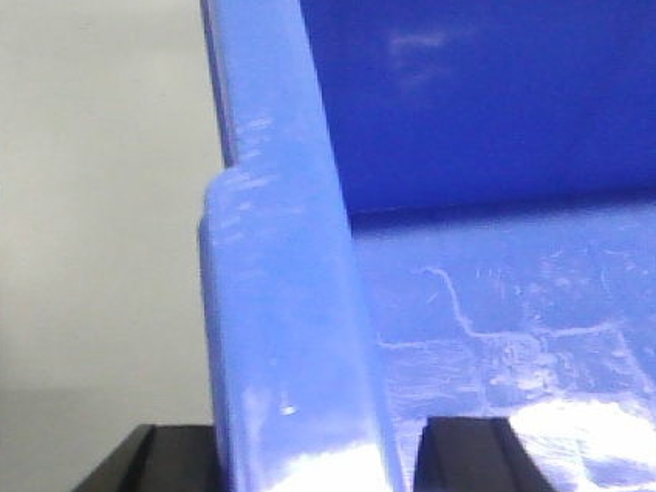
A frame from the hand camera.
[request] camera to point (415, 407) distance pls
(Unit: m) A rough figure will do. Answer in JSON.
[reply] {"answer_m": 0.27}
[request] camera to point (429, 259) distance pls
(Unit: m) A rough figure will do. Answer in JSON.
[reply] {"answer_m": 0.31}
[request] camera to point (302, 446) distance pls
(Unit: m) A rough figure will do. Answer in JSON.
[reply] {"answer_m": 0.10}
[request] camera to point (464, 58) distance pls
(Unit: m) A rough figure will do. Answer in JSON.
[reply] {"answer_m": 0.26}
